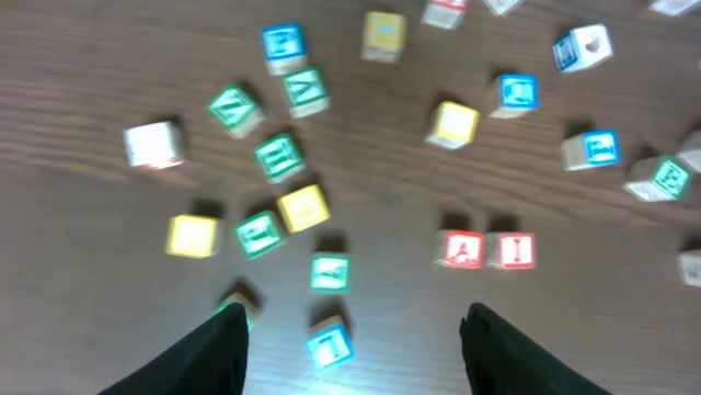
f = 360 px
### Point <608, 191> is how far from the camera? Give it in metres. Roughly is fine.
About 0.34 metres.

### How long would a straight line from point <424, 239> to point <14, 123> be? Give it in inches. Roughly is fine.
It comes to 15 inches.

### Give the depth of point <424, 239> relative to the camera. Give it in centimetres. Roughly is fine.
33 centimetres or so.

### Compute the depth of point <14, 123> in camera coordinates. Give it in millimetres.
Approximately 306 millimetres.

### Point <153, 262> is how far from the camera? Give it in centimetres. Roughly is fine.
About 31 centimetres.

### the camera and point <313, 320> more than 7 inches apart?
yes

